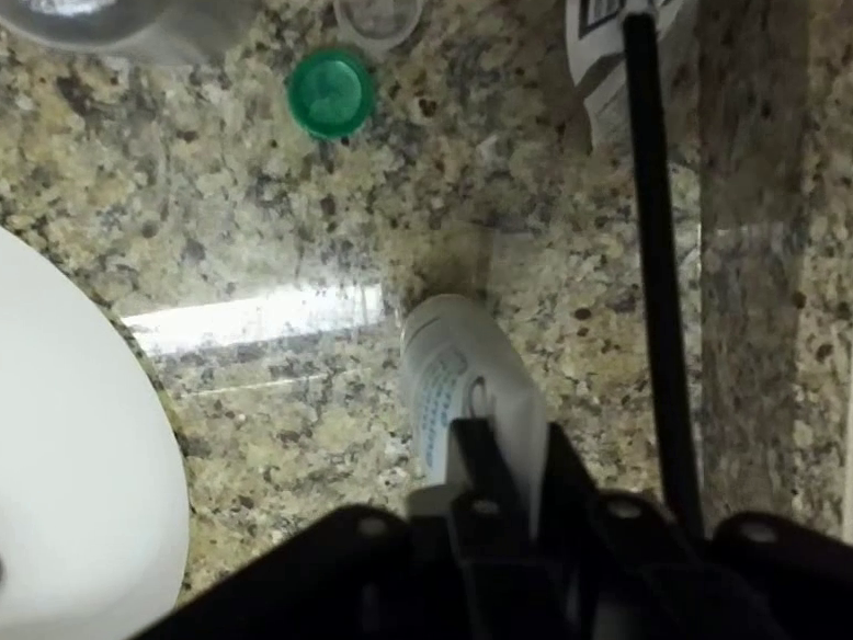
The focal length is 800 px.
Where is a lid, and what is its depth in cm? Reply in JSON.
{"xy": [329, 81], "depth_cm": 29.6}
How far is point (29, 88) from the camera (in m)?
0.301
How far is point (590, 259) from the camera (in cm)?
32.2
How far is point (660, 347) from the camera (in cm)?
19.4
